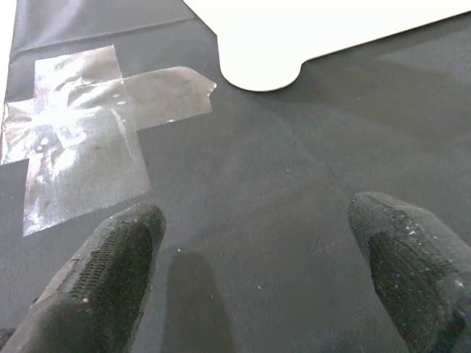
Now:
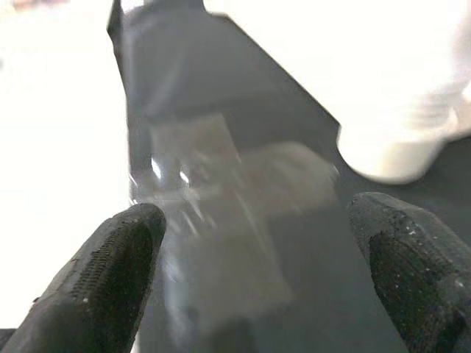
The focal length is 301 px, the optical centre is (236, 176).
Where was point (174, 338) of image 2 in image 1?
[23, 236]
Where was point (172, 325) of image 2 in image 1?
[24, 225]
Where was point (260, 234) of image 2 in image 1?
[128, 141]
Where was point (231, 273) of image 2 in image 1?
[93, 176]
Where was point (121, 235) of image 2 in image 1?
on the gripper
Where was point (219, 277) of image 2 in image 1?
[82, 181]
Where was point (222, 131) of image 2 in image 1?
[110, 58]
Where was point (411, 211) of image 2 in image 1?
on the gripper
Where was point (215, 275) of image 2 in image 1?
[77, 180]
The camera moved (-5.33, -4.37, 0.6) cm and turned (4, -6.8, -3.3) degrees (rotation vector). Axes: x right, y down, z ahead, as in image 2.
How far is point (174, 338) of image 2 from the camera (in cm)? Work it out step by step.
Same point in image 1: (23, 236)
Lens distortion: small
With the camera's turn undone = (23, 236) rotated by (-4, 6.8, 3.3) degrees = (67, 242)
Parallax in x = 67 - 174 = -107 px
Pixels from centre = 67 - 236 = -169 px
Depth = (focal length * move right - pixels from centre * move ahead) / parallax = (301 * (-5.33) - (-169) * 0.6) / (-107) = (-1604.33 - (-101.4)) / (-107) = -1502.93 / (-107) = 14.0 cm
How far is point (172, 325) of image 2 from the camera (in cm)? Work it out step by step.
Same point in image 1: (24, 225)
Lens distortion: small
With the camera's turn undone = (24, 225) rotated by (-4, 6.8, 3.3) degrees = (69, 232)
Parallax in x = 69 - 172 = -103 px
Pixels from centre = 69 - 236 = -167 px
Depth = (focal length * move right - pixels from centre * move ahead) / parallax = (301 * (-5.33) - (-167) * 0.6) / (-103) = (-1604.33 - (-100.2)) / (-103) = -1504.13 / (-103) = 14.6 cm
